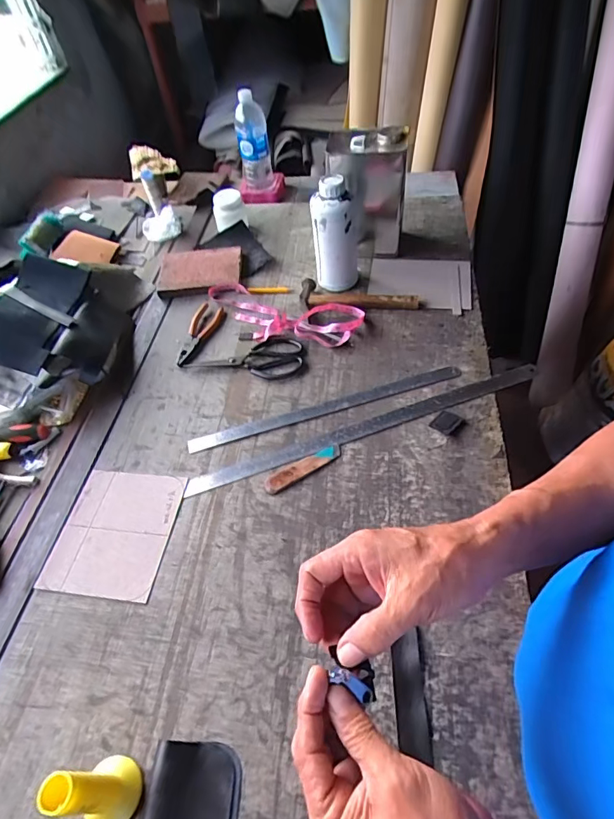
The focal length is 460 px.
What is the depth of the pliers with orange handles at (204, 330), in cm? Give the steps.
Edge pixels: (220, 307), (180, 368)
Actual size parallel to the image plane: about 14.6 cm
Apparent size = sqrt((220 - 180)^2 + (368 - 307)^2) = 73 px
Depth = focal length * actual size / apparent size = 460 * 14.6 / 73 = 92.0 cm
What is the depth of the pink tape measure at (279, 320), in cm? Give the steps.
Edge pixels: (209, 296), (364, 324)
Actual size parallel to the image plane: about 31.5 cm
Apparent size = sqrt((364 - 209)^2 + (324 - 296)^2) = 158 px
Depth = focal length * actual size / apparent size = 460 * 31.5 / 158 = 91.7 cm
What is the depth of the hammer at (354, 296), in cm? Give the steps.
Edge pixels: (300, 289), (419, 309)
Actual size parallel to the image plane: about 24.4 cm
Apparent size = sqrt((419 - 300)^2 + (309 - 289)^2) = 121 px
Depth = focal length * actual size / apparent size = 460 * 24.4 / 121 = 92.8 cm
